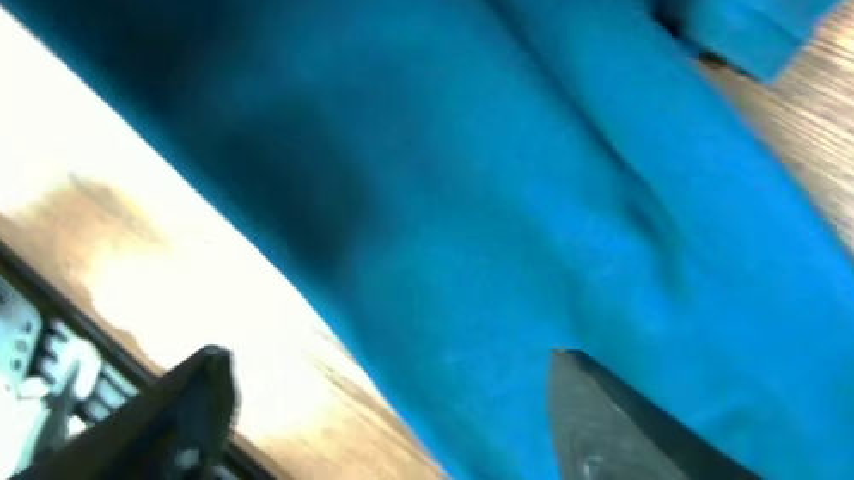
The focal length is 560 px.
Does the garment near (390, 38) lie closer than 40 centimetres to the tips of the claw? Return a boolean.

true

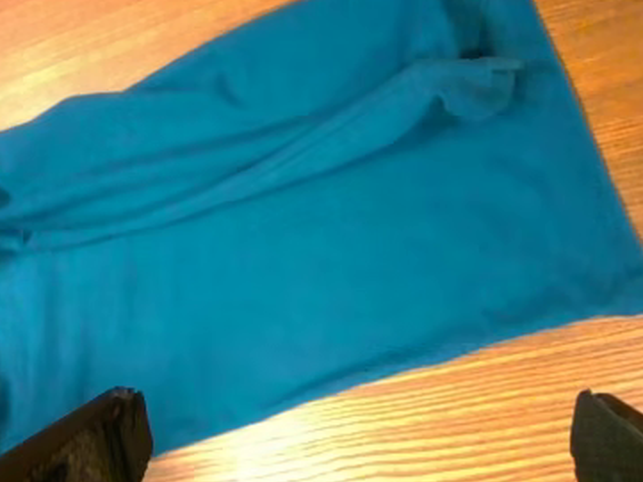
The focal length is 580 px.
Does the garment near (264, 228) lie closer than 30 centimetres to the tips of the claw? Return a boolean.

false

